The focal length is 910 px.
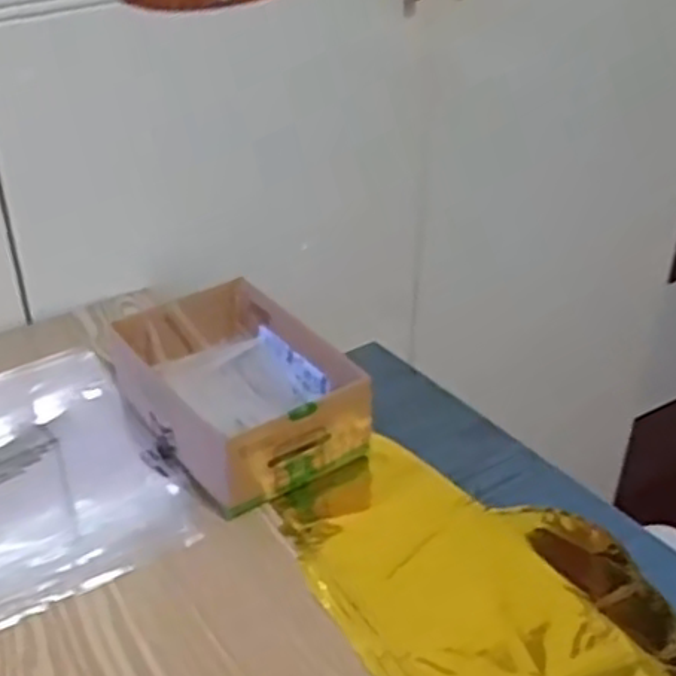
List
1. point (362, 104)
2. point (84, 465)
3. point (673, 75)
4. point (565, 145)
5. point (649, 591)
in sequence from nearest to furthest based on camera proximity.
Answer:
point (649, 591) → point (84, 465) → point (362, 104) → point (673, 75) → point (565, 145)

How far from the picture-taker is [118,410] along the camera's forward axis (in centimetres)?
71.8

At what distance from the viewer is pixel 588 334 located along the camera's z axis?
1536 mm

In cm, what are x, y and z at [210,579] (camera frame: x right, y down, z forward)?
(-8.1, 15.5, 57.0)

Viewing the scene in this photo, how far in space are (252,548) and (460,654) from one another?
151 millimetres

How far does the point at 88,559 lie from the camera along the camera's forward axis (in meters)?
0.581

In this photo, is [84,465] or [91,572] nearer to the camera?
[91,572]

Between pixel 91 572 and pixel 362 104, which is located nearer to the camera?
pixel 91 572

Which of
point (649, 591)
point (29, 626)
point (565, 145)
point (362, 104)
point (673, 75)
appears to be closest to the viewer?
point (29, 626)

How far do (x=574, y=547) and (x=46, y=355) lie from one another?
1.541 feet

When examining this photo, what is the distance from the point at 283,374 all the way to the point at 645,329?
945 mm

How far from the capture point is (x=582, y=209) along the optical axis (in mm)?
1466

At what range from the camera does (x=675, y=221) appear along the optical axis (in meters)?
1.397

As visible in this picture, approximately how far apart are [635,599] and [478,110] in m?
1.011

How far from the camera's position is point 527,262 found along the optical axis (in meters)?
1.541

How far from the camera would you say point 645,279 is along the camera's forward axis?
4.863ft

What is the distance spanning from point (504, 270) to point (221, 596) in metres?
1.095

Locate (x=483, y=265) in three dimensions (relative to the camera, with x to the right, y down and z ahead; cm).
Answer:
(24.1, -11.9, 157.6)

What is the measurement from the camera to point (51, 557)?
58.2 centimetres

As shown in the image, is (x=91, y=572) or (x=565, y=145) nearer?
(x=91, y=572)

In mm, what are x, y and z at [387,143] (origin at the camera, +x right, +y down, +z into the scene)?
(52, -211, 1021)

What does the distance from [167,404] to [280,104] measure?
465 millimetres

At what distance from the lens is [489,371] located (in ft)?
5.324
